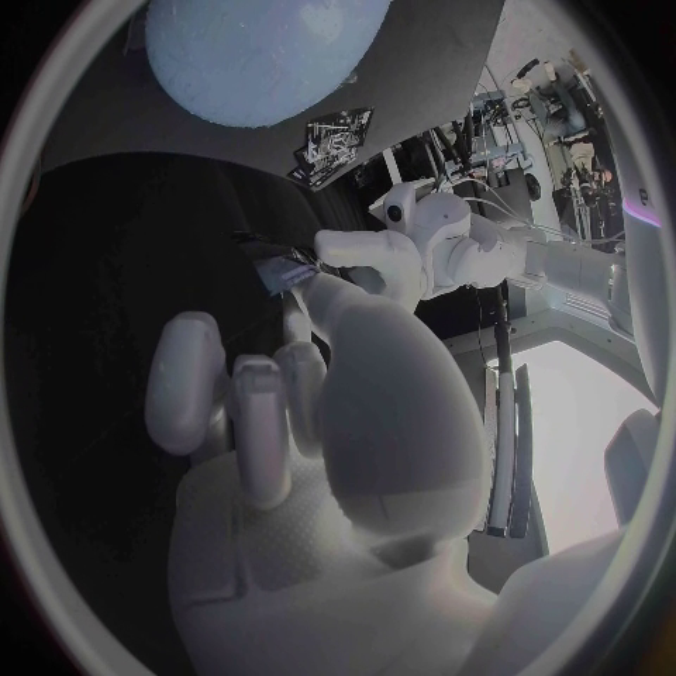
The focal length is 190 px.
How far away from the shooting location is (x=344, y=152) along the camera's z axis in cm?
45.5

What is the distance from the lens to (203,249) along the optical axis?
0.553 meters

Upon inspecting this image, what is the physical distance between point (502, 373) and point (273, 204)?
1.191m

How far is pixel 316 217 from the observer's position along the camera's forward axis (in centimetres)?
136.0

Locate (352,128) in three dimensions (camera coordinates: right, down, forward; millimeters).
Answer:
(49, -417, 361)

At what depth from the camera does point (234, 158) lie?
1.004ft

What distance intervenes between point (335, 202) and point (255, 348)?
1.648 meters

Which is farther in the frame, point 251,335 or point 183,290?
point 251,335

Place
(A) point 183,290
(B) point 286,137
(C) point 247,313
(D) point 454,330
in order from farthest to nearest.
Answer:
(D) point 454,330 → (C) point 247,313 → (A) point 183,290 → (B) point 286,137

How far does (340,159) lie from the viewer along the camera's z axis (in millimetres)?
490

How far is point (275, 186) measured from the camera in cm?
96.8

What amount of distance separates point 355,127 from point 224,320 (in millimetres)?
632

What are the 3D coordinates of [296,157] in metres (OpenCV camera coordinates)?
(-0.096, -0.379, 0.406)

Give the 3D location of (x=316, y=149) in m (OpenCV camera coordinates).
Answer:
(-0.044, -0.390, 0.399)

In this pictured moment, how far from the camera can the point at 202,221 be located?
1.803 feet

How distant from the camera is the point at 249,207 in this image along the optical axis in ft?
2.536

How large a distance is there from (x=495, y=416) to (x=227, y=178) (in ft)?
3.982

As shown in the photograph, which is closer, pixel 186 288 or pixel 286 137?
pixel 286 137

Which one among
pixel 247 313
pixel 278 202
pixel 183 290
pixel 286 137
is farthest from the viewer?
pixel 278 202

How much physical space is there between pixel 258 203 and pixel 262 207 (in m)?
0.030

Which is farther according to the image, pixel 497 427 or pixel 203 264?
pixel 203 264

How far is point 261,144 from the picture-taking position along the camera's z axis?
0.311m

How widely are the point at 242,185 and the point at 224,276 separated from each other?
0.424m
